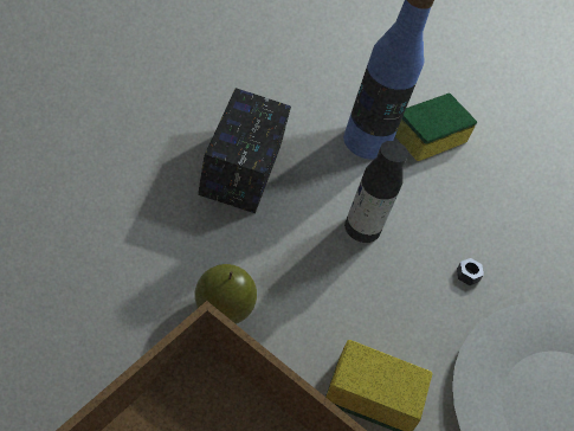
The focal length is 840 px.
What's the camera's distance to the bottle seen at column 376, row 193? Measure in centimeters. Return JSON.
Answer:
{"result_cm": 88.2}
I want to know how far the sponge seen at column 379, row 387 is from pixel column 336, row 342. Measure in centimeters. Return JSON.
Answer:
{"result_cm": 8.2}
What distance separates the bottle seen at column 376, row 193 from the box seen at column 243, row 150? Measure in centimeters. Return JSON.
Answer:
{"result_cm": 15.1}
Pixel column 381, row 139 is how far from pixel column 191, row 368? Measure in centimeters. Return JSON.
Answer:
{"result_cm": 37.5}
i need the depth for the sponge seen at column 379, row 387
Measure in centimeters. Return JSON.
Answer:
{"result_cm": 78.7}
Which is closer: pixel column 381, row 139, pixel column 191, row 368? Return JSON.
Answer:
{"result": "pixel column 191, row 368"}
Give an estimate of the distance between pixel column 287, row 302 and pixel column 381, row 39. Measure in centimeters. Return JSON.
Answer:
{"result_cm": 30.9}
